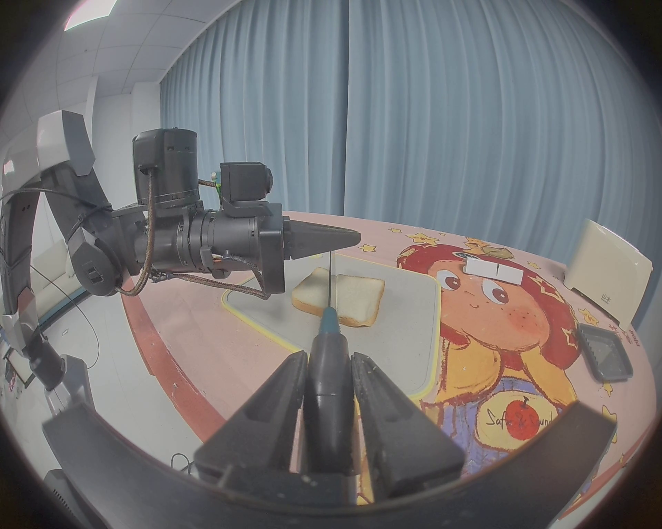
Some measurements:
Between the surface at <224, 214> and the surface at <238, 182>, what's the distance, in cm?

Approximately 2.9 cm

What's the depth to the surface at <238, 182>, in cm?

Approximately 12.0 cm

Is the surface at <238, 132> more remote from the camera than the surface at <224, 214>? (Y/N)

Y

